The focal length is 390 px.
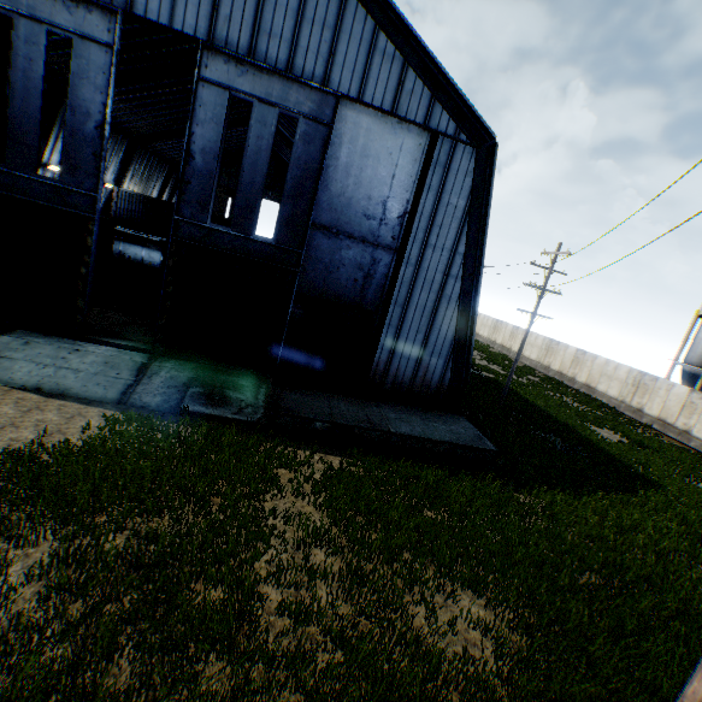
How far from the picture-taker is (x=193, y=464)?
9.65 m

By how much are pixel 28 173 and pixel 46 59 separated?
342 cm

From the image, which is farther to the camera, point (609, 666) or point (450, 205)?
point (450, 205)

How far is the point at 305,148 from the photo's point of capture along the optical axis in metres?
13.6

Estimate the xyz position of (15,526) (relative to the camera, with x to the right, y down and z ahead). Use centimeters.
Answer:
(-577, 302, 675)

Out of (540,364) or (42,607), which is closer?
(42,607)

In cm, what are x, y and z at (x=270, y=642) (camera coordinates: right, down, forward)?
(-125, 453, 601)

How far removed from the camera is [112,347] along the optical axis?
559 inches

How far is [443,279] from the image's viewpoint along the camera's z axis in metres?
15.8

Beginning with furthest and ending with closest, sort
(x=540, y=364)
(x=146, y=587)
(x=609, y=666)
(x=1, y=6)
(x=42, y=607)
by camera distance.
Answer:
1. (x=540, y=364)
2. (x=1, y=6)
3. (x=609, y=666)
4. (x=146, y=587)
5. (x=42, y=607)

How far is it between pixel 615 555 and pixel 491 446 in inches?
206

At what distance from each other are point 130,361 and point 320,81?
1167 cm

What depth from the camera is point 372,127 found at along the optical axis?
1389 centimetres

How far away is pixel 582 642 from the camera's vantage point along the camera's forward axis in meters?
7.00

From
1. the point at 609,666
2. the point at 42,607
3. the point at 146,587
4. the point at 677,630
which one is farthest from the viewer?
the point at 677,630

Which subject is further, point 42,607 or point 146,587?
point 146,587

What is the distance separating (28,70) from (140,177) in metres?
36.0

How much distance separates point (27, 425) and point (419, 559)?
994 centimetres

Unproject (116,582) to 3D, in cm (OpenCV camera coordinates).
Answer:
(-371, 366, 618)

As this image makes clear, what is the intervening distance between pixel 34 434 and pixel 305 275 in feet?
30.9

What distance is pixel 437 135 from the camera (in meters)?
14.1

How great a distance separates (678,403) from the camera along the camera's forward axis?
26.7 metres

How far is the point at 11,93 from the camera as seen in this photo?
12.0 meters
